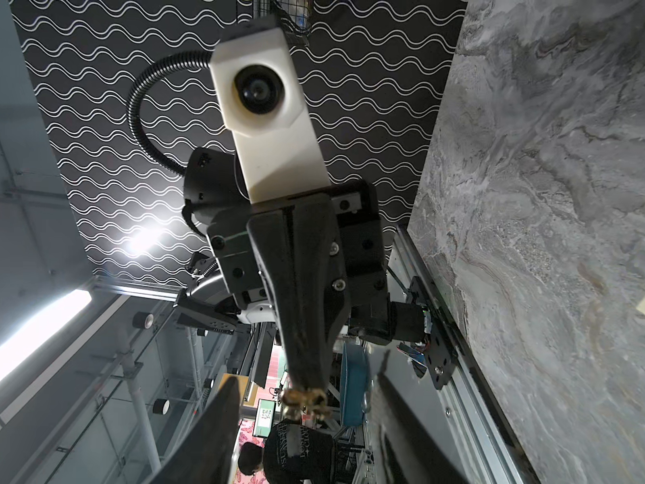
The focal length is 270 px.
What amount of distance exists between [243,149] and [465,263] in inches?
14.88

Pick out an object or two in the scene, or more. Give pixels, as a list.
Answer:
- earring [304,397]

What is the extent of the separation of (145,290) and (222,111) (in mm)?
904

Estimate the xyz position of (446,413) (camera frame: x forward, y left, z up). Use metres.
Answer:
(0.410, -0.180, -0.232)

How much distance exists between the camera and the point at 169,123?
637 millimetres

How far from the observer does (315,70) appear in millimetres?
598

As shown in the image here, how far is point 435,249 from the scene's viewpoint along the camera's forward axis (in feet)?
1.730

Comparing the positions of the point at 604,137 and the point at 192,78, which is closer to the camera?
the point at 604,137

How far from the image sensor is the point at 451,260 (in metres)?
0.461

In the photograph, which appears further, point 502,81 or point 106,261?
point 106,261

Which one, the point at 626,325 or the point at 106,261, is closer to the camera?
the point at 626,325

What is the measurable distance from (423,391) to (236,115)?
0.531 meters

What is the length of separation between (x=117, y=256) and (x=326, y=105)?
2.461 feet

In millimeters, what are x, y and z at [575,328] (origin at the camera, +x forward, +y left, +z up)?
(240, -210, -67)

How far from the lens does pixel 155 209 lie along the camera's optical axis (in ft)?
2.409

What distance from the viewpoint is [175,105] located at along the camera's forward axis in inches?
24.37

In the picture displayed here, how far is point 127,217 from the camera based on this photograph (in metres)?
0.746

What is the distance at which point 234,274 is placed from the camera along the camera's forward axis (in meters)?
0.174
